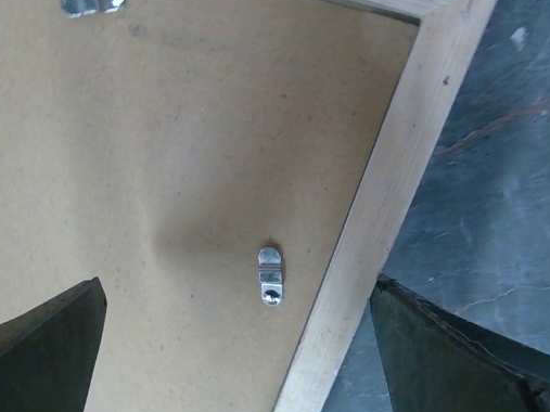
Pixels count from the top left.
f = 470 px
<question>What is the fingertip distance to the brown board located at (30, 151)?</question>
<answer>9.9 centimetres, roughly.</answer>
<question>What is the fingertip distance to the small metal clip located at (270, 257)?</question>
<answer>2.6 centimetres, roughly.</answer>
